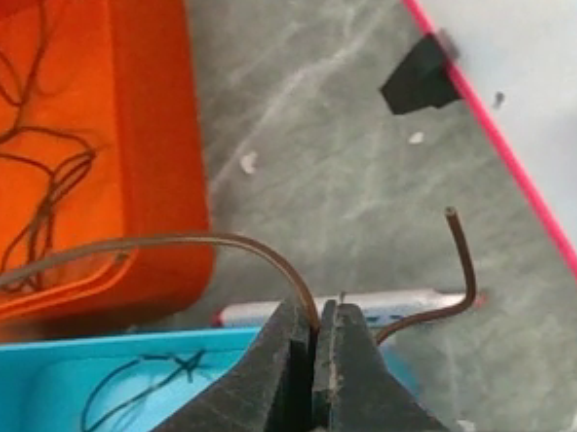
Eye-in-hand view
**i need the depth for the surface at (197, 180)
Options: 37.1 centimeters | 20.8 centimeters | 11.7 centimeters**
37.1 centimeters

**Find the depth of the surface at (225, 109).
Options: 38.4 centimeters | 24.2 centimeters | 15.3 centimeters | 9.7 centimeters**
38.4 centimeters

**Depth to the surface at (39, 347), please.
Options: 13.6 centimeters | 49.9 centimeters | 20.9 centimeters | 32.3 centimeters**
32.3 centimeters

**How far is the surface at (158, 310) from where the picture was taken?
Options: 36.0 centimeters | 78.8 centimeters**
36.0 centimeters

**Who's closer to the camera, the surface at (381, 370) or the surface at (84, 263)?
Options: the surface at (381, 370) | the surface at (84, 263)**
the surface at (381, 370)

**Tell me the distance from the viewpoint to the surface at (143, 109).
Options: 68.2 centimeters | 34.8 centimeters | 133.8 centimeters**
34.8 centimeters

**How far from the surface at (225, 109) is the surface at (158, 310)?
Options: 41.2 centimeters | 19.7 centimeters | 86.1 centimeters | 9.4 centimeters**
9.4 centimeters

